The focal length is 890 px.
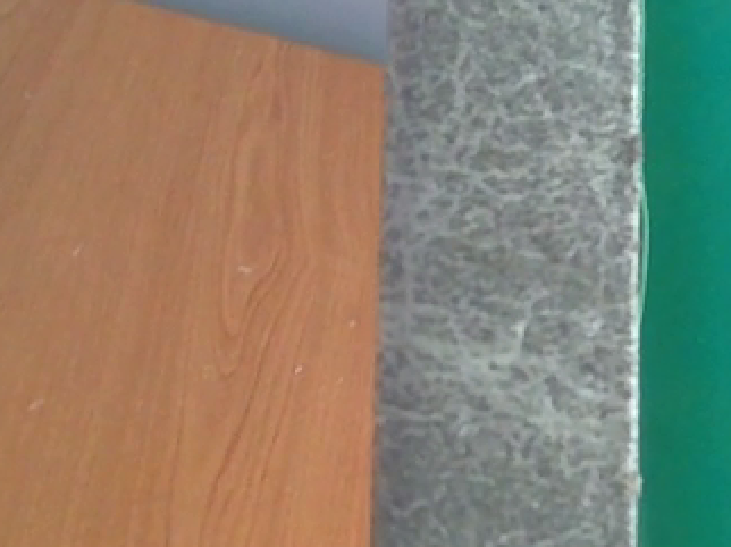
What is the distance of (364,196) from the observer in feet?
1.95

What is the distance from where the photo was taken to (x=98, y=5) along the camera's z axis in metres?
0.67

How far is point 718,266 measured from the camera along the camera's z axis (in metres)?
0.12

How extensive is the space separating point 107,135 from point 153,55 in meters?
0.09

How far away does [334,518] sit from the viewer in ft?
1.40

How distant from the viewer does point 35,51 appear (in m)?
0.62

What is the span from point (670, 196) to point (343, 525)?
33.3 cm

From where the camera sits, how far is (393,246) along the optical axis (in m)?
0.06

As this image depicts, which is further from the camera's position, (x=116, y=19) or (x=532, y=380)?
(x=116, y=19)

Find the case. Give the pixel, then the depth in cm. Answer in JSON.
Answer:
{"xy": [511, 386], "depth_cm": 5.8}

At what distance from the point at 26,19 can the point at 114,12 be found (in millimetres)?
59

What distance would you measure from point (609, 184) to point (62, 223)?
494 millimetres

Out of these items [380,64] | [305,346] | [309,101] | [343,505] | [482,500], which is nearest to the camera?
[482,500]

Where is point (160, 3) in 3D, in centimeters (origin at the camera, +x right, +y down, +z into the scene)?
(-15.4, -20.5, 72.9)

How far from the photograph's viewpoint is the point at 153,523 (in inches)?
15.97

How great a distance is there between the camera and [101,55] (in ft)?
2.07

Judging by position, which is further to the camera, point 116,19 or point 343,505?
point 116,19

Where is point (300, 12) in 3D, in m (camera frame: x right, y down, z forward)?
(-0.047, -0.200, 0.723)
